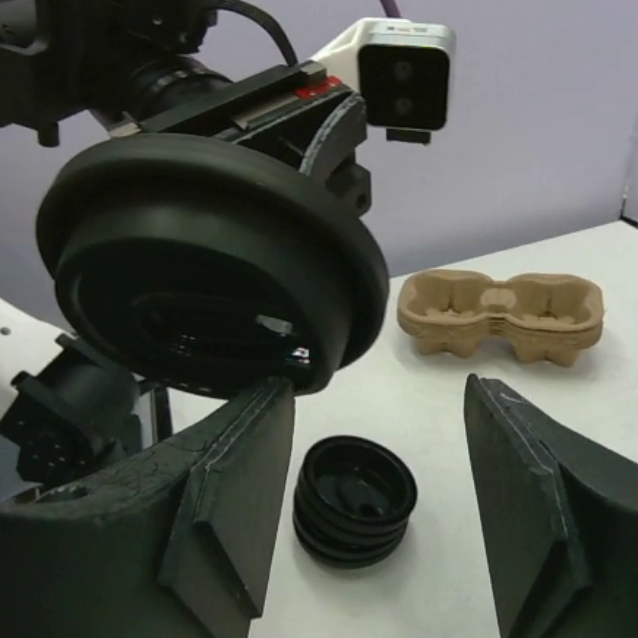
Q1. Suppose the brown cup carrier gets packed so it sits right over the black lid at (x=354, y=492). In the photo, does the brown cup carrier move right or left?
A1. left

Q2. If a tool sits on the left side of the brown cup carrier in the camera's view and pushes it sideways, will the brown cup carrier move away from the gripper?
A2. yes

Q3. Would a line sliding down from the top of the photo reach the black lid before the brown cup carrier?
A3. no

